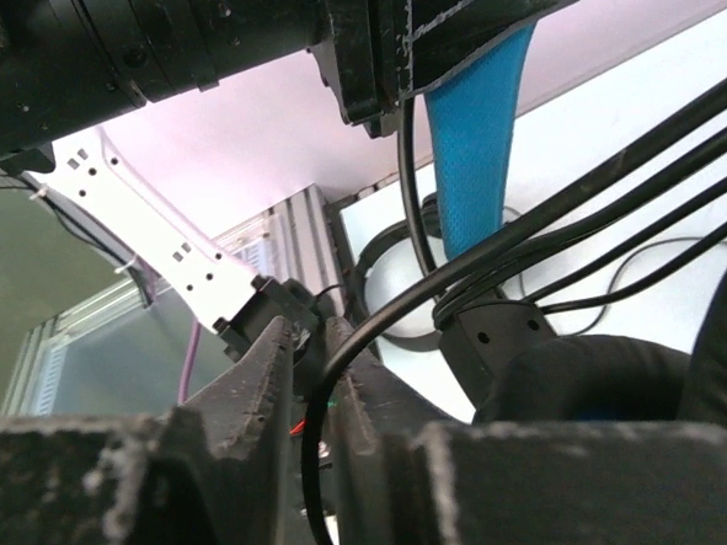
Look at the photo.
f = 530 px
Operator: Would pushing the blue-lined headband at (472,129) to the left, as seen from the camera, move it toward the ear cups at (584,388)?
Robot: no
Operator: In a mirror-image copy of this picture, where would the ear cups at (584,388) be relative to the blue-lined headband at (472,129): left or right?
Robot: left
